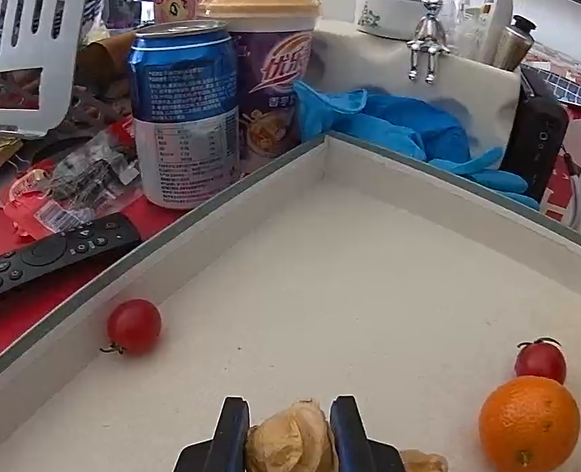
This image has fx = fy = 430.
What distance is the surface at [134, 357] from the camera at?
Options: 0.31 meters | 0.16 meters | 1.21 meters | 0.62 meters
0.16 meters
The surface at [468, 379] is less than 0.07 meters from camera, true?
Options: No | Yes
No
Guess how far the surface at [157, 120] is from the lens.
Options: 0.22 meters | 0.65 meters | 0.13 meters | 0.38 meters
0.22 meters
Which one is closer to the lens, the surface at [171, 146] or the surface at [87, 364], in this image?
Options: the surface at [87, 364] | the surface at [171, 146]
the surface at [87, 364]
